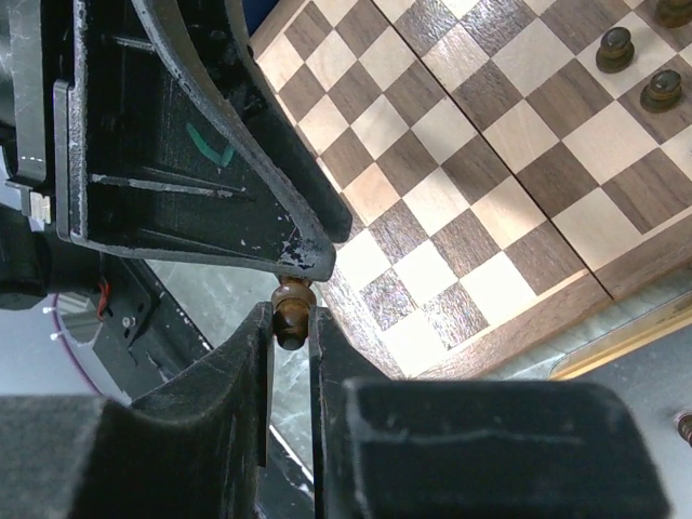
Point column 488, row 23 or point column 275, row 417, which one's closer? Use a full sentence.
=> Comparing point column 275, row 417 with point column 488, row 23, the nearer to the camera is point column 488, row 23.
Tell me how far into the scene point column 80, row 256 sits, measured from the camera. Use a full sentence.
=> Judging by eye, point column 80, row 256 is 43.8 centimeters from the camera.
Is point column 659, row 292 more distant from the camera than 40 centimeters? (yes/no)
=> no
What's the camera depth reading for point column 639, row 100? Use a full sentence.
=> Judging by eye, point column 639, row 100 is 23.6 centimeters from the camera.
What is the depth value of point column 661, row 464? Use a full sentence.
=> Measured from the camera, point column 661, row 464 is 25.4 centimeters away.
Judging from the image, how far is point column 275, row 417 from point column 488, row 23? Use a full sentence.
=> From point column 275, row 417 to point column 488, row 23 it is 31.5 centimeters.
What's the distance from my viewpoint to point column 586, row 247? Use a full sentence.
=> The distance from the camera to point column 586, row 247 is 24.7 centimeters.
